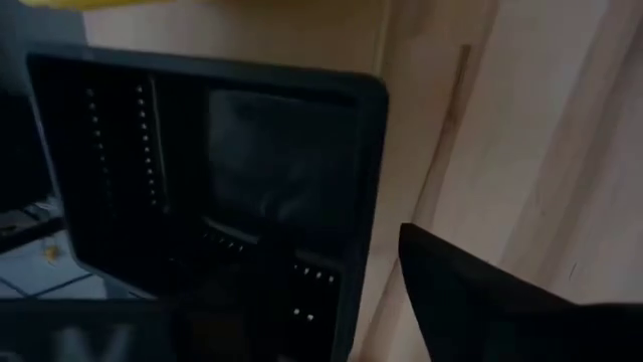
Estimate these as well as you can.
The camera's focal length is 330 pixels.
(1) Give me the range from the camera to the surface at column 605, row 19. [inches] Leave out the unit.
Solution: 5.6
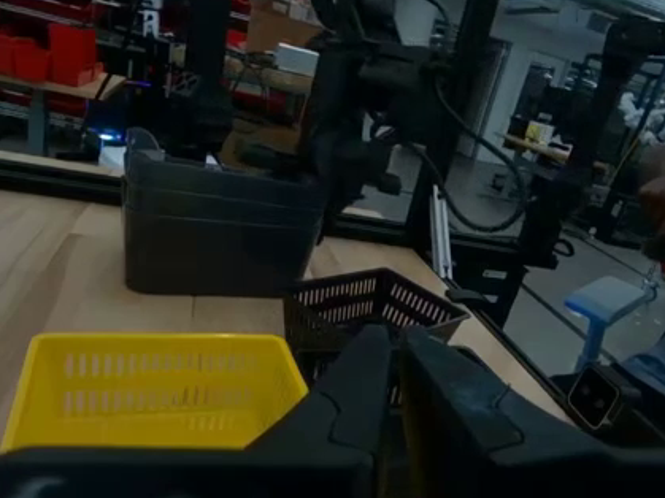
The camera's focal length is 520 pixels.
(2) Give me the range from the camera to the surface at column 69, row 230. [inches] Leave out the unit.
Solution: 23.6
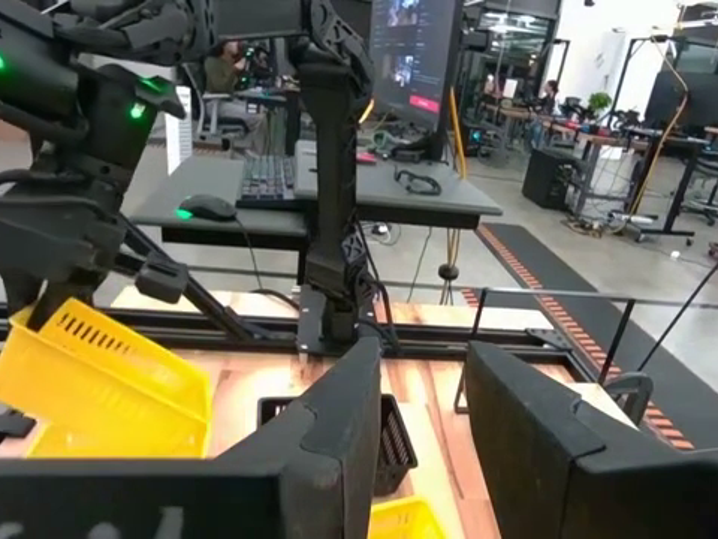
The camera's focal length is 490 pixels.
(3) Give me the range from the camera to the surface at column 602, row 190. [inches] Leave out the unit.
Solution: 164.6
